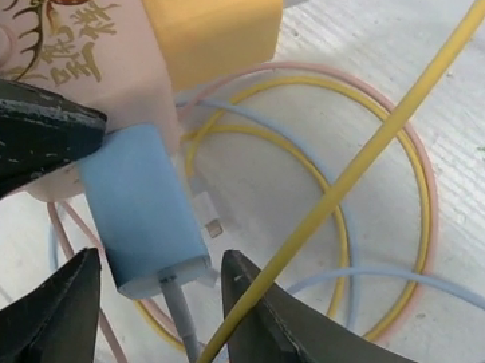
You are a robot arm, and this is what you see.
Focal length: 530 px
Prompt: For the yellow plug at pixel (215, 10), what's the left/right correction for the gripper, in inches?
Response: 0.6 inches right

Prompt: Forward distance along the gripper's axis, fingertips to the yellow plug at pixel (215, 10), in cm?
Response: 6.3 centimetres

